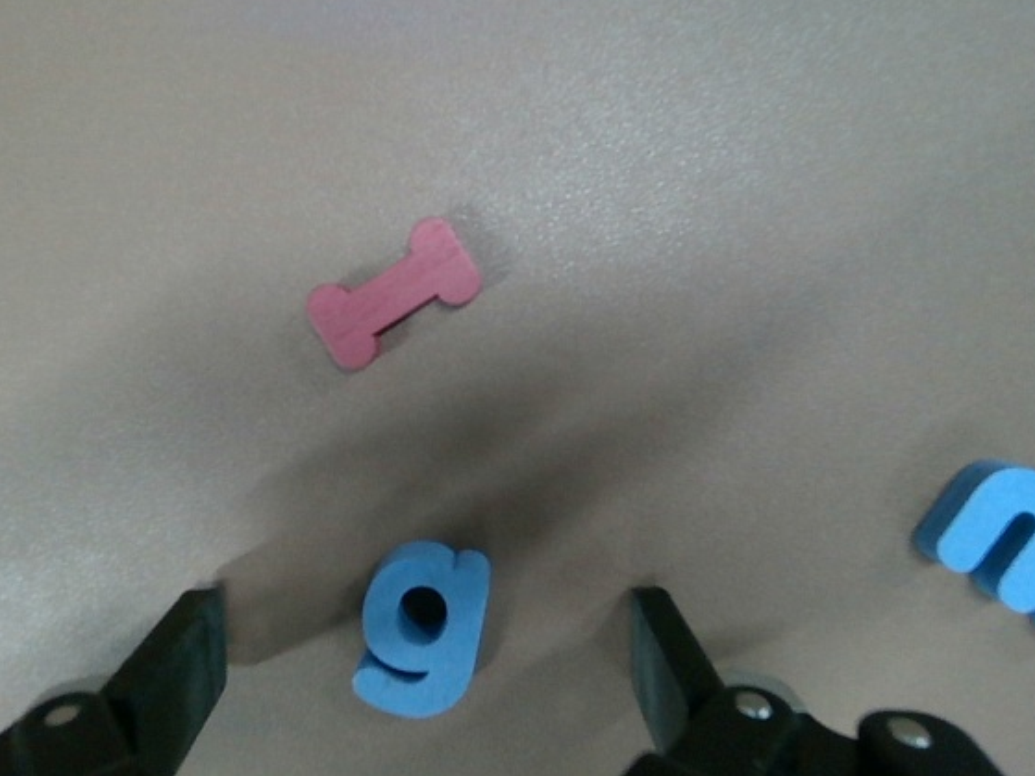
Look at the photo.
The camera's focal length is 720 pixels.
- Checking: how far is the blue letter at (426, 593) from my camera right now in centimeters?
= 14.6
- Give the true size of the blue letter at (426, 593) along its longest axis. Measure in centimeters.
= 3.4
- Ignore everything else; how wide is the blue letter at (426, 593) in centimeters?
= 2.3
